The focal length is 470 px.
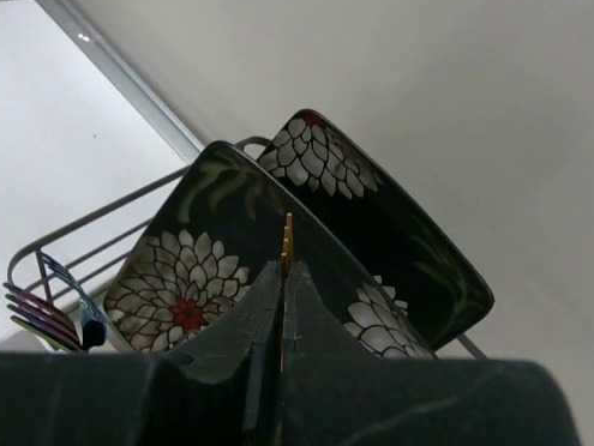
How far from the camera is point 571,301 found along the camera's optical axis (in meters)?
0.399

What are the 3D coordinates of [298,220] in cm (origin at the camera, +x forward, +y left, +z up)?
(26.8, -0.1, 0.2)

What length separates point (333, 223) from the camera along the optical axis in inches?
14.23

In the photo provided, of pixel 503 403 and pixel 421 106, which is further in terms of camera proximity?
pixel 421 106

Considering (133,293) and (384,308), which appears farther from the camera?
(133,293)

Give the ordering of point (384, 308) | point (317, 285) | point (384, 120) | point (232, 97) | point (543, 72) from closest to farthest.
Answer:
point (384, 308) < point (317, 285) < point (543, 72) < point (384, 120) < point (232, 97)

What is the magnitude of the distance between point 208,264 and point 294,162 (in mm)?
99

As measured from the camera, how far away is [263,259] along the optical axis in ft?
0.982

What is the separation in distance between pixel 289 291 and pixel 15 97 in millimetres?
510

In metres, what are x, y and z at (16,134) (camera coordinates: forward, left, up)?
(0.475, 0.284, 0.089)

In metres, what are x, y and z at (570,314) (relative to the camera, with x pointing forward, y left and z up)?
(0.405, -0.238, -0.080)

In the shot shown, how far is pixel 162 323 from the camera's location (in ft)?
1.175

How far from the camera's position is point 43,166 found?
471 mm

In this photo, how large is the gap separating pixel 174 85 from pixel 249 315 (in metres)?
0.543

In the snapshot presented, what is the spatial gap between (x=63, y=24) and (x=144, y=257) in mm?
431

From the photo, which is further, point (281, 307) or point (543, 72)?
point (543, 72)

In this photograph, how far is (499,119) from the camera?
0.369m

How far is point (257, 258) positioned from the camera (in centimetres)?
30.1

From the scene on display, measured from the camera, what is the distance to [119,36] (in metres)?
0.610

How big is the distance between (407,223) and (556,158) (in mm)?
138

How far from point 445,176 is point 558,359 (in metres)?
0.200

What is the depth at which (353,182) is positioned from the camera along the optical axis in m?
0.339

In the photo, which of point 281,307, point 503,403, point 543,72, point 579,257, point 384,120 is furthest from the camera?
point 384,120
